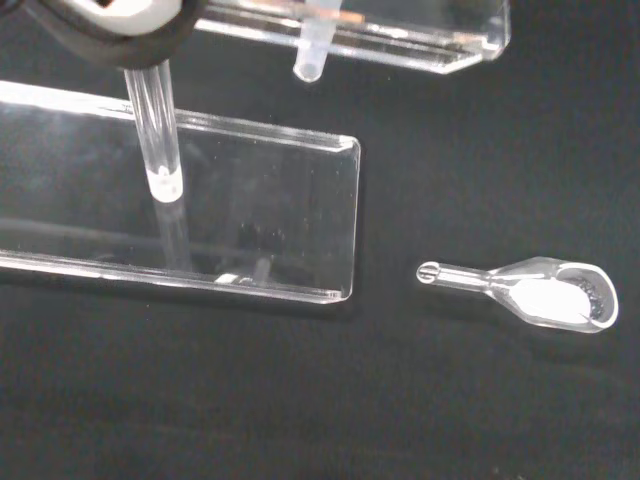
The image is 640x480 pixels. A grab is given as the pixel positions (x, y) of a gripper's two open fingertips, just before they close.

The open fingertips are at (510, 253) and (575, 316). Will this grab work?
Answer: No

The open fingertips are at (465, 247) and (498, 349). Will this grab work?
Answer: No

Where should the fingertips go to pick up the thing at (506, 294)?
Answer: [[540, 325], [544, 245]]

